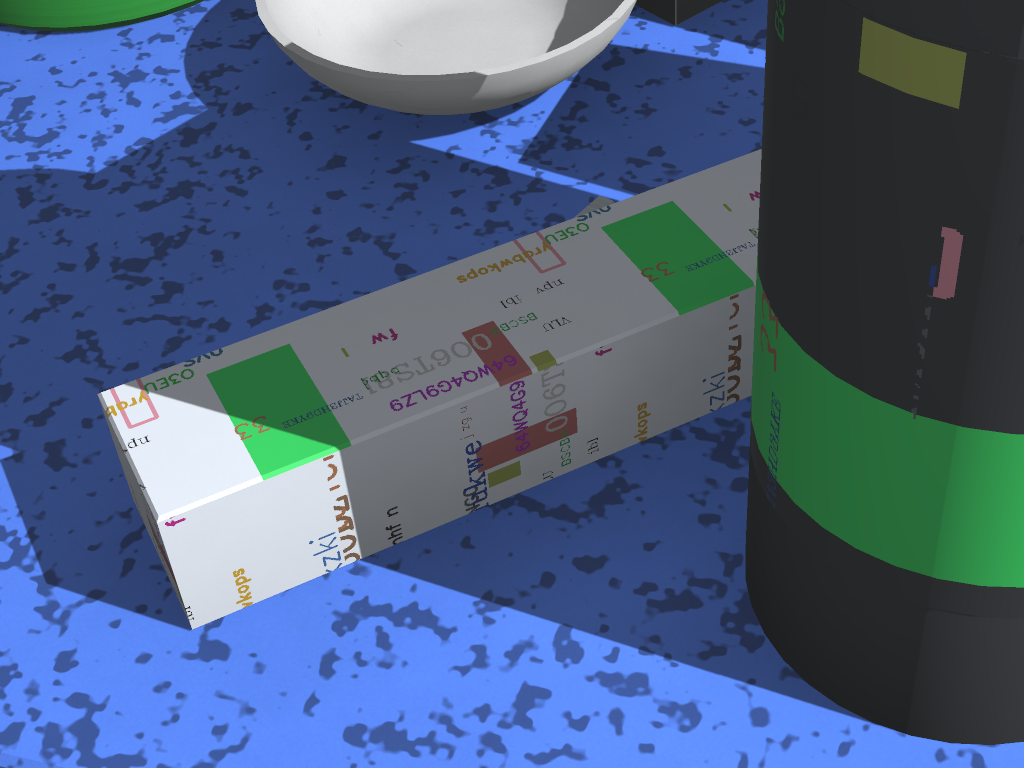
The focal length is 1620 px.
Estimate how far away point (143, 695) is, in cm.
34.1
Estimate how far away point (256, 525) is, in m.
0.342
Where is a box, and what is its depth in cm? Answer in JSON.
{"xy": [442, 391], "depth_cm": 34.9}
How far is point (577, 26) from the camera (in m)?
0.509
